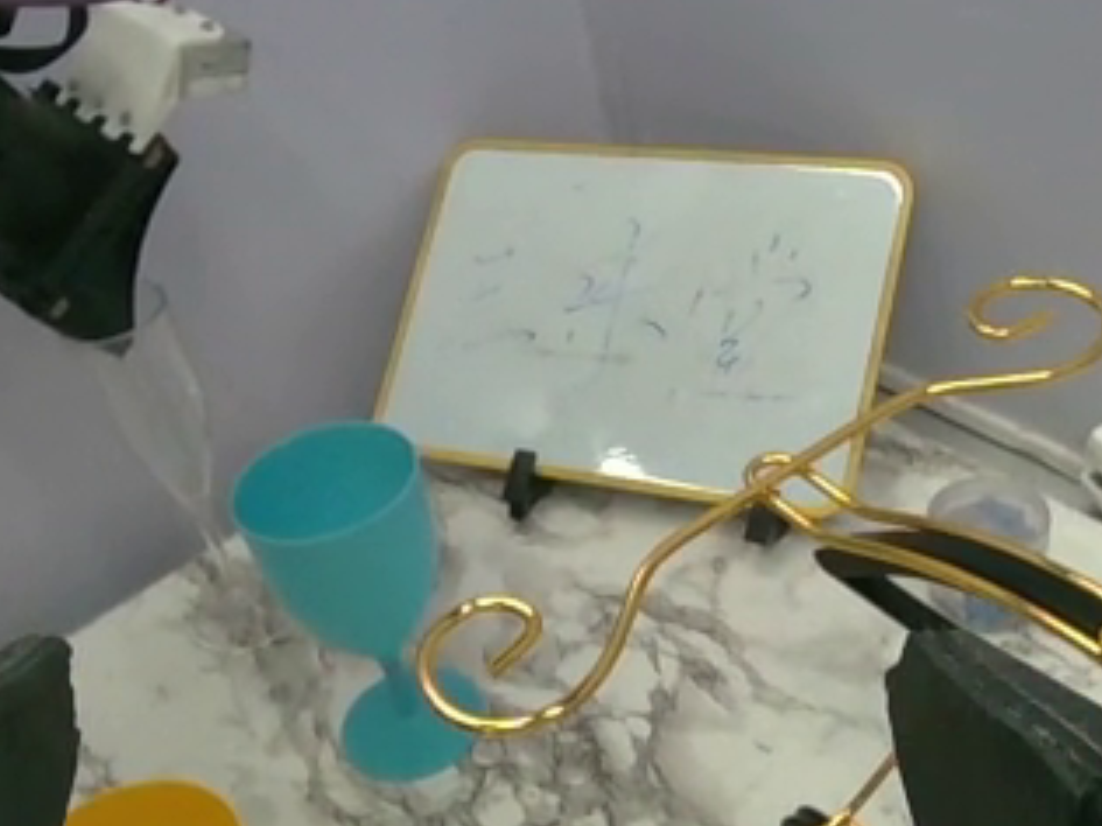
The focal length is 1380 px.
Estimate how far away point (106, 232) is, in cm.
61.6
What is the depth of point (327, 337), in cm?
89.5
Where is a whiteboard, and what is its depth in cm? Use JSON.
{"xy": [638, 320], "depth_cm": 81.3}
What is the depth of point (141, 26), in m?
0.58
